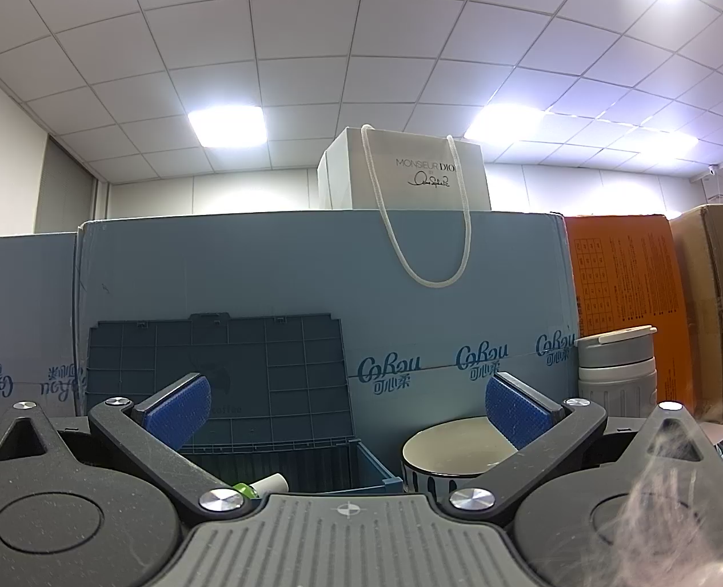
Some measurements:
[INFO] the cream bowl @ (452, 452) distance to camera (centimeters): 30.1
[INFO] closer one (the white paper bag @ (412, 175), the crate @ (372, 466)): crate
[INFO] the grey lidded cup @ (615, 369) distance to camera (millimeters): 323
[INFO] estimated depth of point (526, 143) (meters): 3.807
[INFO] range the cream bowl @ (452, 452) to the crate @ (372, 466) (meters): 0.090
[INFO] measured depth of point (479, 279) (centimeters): 36.9
